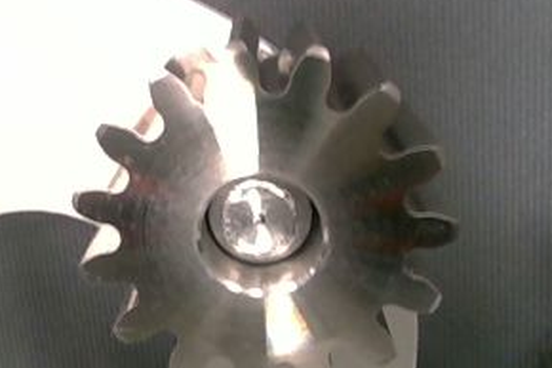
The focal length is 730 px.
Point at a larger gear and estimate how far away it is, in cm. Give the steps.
Pixel: (265, 222)
Opposite edges: (175, 60), (334, 344)
Apparent span = √((334 − 175)² + (344 − 60)²) = 325 px
Physical span ≈ 4.3 cm
Distance from the camera = focal length × physical span ÷ apparent span = 730 × 4.3 ÷ 325 = 9.7 cm
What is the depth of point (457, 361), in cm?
14.0
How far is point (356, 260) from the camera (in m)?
0.10
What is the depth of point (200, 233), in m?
0.10
